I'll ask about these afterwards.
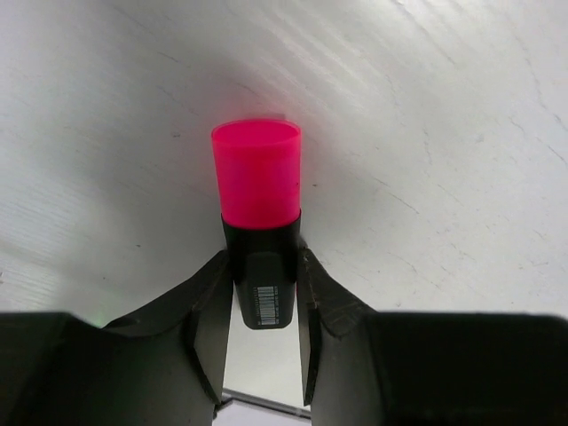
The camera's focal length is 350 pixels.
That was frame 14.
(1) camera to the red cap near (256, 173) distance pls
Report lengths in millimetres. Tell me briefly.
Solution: 101 mm, roughly.
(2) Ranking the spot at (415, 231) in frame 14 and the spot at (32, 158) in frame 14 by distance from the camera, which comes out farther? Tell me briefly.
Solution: Probably the spot at (415, 231) in frame 14.
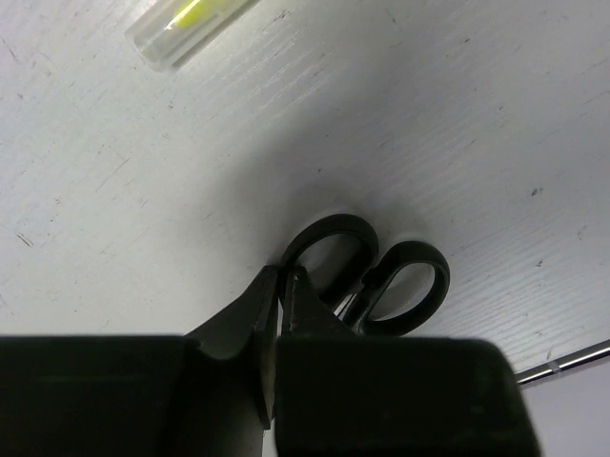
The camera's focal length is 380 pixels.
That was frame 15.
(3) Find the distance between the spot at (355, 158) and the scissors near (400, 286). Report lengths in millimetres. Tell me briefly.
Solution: I'd say 61 mm.
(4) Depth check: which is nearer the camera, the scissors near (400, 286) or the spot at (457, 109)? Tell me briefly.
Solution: It's the spot at (457, 109).
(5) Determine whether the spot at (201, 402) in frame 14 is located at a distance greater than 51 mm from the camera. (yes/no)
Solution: yes
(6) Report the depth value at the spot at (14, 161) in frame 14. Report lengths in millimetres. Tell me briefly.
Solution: Roughly 114 mm from the viewpoint.
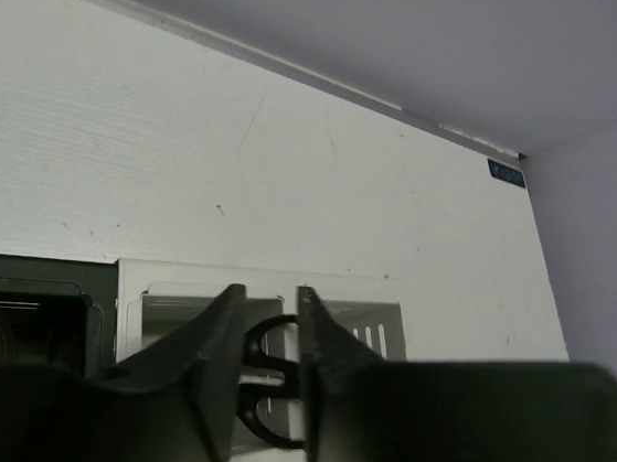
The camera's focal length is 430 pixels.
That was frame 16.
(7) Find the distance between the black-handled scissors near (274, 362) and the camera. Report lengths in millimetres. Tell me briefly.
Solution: It's roughly 214 mm from the lens.
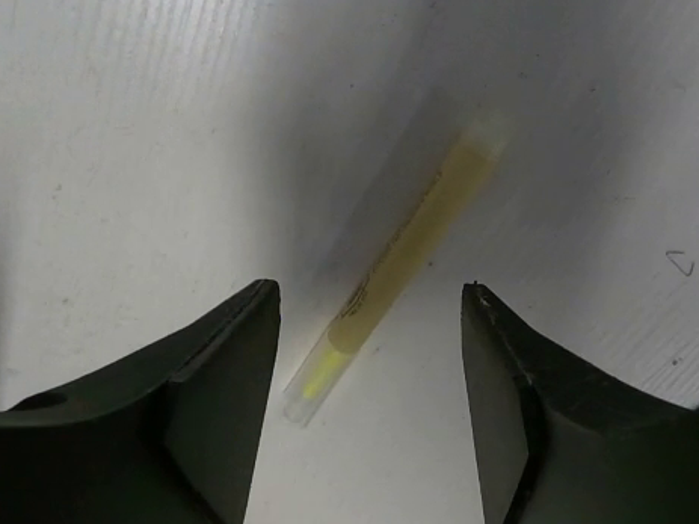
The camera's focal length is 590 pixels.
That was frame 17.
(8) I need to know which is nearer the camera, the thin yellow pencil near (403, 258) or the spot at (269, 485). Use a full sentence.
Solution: It looks like the thin yellow pencil near (403, 258) is nearer.
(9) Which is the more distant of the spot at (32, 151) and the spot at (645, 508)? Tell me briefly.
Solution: The spot at (32, 151), by depth.
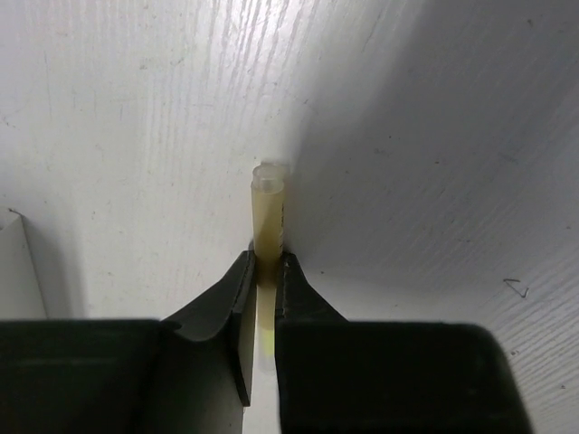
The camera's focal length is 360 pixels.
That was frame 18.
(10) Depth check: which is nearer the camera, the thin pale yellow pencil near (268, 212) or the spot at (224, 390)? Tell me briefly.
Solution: The spot at (224, 390), it seems.
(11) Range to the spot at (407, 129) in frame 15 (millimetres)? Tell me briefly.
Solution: It's about 115 mm away.
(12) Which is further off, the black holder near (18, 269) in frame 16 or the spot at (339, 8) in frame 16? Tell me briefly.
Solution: The more distant is the spot at (339, 8) in frame 16.
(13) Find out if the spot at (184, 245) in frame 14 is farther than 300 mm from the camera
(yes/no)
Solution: no
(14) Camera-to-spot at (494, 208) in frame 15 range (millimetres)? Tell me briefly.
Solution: It's about 132 mm away.
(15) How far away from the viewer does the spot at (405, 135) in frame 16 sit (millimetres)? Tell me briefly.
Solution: Estimated at 588 mm.
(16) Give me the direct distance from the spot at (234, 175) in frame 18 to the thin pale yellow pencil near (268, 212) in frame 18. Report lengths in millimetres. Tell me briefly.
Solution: Around 18 mm, point to point.
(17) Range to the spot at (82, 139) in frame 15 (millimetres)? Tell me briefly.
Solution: Around 118 mm.
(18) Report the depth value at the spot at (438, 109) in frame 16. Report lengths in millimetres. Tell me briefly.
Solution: Maybe 639 mm.
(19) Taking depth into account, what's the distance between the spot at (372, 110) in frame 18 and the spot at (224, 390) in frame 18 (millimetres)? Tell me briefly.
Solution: About 84 mm, straight-line.
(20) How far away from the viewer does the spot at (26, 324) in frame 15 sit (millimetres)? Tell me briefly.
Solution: Around 169 mm.
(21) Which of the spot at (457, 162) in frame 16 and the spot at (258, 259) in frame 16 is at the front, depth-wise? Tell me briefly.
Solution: That's the spot at (258, 259) in frame 16.
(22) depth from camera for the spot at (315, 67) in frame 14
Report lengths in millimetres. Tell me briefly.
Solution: 97 mm or so.
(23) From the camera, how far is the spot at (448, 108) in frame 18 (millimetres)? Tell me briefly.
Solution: About 99 mm.
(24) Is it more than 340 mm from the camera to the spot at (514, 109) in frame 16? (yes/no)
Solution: yes
